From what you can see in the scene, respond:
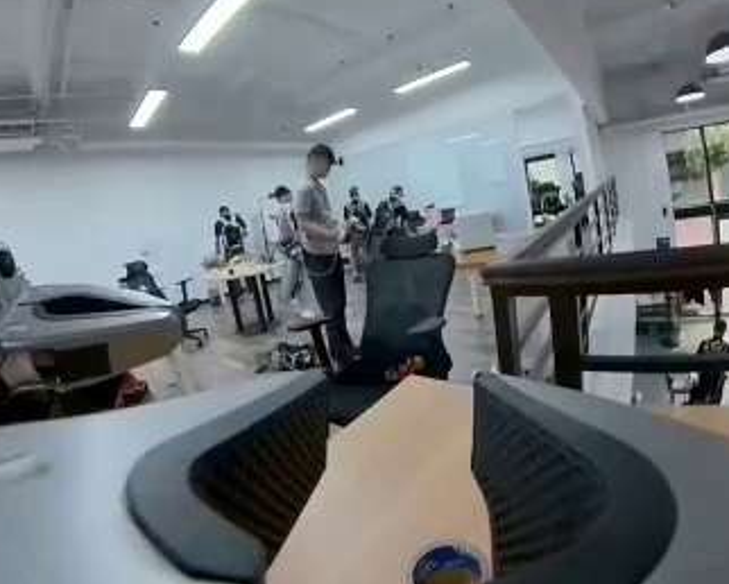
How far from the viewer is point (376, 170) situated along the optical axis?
6.05 meters

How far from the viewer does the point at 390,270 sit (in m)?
1.88

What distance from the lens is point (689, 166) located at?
186.44 inches

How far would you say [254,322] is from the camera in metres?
4.78

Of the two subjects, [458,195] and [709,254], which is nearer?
[709,254]

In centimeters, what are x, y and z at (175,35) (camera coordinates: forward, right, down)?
(313.9, -237.7, -293.1)

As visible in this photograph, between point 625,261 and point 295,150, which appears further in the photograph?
point 295,150

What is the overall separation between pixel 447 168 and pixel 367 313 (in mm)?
4244

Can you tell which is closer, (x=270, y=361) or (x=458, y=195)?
(x=270, y=361)

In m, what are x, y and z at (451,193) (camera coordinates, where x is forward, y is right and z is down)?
(5.330, 1.429, -1.594)

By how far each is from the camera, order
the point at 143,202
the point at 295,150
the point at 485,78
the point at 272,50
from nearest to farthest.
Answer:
the point at 272,50 → the point at 485,78 → the point at 143,202 → the point at 295,150

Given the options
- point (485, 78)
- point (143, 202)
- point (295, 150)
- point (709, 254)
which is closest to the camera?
point (709, 254)

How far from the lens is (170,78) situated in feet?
13.69

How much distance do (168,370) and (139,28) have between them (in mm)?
3787

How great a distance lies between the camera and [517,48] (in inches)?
162.81

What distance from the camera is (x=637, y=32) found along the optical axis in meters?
3.44

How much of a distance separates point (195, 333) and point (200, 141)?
11.530 ft

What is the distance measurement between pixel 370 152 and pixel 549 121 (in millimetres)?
3316

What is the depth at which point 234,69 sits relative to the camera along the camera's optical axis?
434.0 centimetres

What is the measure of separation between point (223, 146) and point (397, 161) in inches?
132.82

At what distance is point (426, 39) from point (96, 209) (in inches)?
236.85

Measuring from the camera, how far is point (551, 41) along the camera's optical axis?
1794 mm

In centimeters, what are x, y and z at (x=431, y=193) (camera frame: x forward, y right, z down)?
(553.3, 112.3, -164.7)
